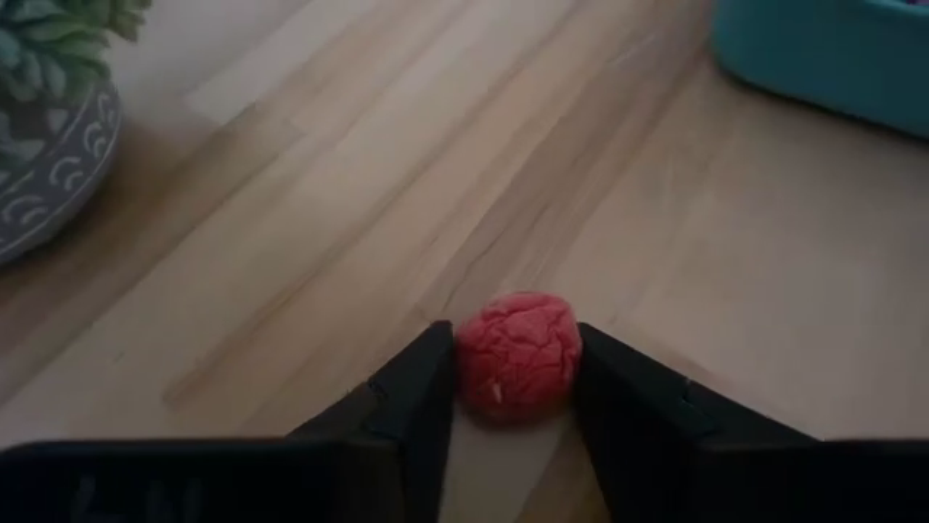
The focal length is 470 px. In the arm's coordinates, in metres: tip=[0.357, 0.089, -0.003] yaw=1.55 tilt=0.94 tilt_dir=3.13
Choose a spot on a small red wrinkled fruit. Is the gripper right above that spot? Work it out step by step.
Small red wrinkled fruit: pixel (518, 356)
Where the gripper would land: (511, 348)
Error right in the image: about 0.000 m
Error up in the image: about -0.008 m
Image right, in the arm's axes = (cos(yaw), sin(yaw)) = (cos(1.55), sin(1.55)) = (0.021, 1.000)
Image up, in the arm's axes = (-sin(yaw), cos(yaw)) = (-1.000, 0.021)
Move = error right * image right + error up * image up = 0.000 * (0.021, 1.000) + (-0.008) * (-1.000, 0.021) = (0.008, 0.000) m
Goal = tip + move = (0.357, 0.089) + (0.008, 0.000) = (0.365, 0.089) m
Distance to move = sqrt(0.008^2 + 0.000^2) = 0.008 m
Lined up (within 0.02 m)? 0.008 < 0.02, so yes
